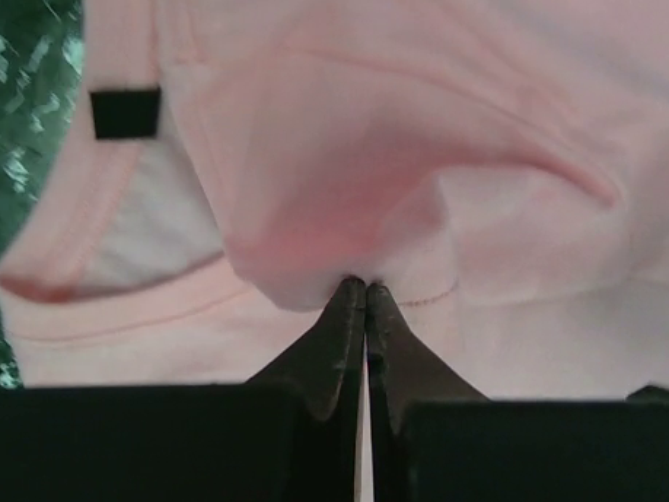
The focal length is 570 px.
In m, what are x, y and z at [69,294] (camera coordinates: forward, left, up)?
(0.207, 0.093, -0.015)

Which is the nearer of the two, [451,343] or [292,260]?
[292,260]

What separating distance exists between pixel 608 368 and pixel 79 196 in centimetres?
23.5

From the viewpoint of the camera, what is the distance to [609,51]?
0.20m

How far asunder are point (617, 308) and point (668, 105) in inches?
3.57

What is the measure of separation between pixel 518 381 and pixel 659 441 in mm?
237

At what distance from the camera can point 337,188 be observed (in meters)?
0.20

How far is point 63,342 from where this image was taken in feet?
0.68

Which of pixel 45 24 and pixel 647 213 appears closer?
pixel 45 24

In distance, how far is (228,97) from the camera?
18.9 cm

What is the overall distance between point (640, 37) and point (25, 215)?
230 millimetres

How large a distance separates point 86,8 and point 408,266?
133mm

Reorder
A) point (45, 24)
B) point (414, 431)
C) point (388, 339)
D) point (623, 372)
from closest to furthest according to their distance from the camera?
point (414, 431) → point (388, 339) → point (45, 24) → point (623, 372)

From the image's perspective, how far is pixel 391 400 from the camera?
7.6 centimetres

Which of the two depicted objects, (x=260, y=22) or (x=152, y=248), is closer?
(x=260, y=22)

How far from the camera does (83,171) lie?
0.19m

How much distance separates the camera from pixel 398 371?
0.09 metres

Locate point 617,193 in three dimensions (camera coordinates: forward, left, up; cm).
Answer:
(21.8, -11.3, 2.3)

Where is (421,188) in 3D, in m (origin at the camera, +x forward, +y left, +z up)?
(0.204, -0.032, 0.023)

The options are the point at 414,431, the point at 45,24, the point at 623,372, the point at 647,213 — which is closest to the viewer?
the point at 414,431

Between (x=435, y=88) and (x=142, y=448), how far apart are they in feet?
0.60

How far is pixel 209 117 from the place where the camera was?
190 millimetres

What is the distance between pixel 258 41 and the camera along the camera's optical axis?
182 millimetres
